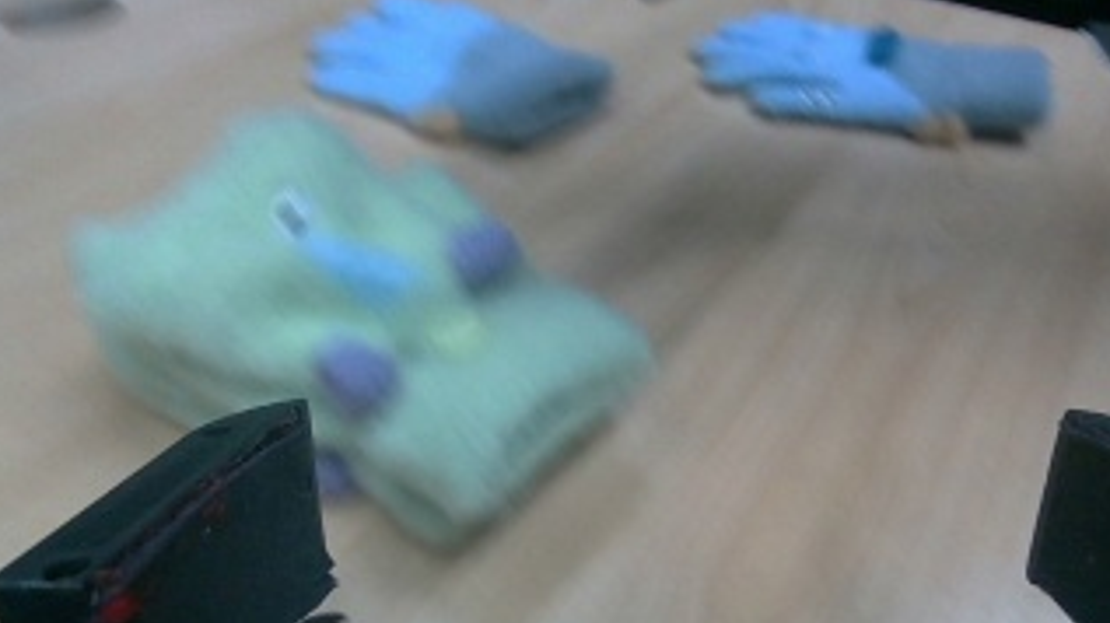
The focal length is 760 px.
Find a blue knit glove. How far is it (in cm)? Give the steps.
Location: (814, 68)
Endpoints: (694, 55), (1049, 98)
Size in pixels = sqrt((1049 - 694)^2 + (98 - 55)^2) = 358 px
Real size ≈ 13.7 cm
Depth = focal length * real size / size in pixels = 760 * 13.7 / 358 = 29.1 cm
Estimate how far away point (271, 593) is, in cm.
7.8
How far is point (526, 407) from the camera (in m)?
0.164
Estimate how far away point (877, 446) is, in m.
0.183
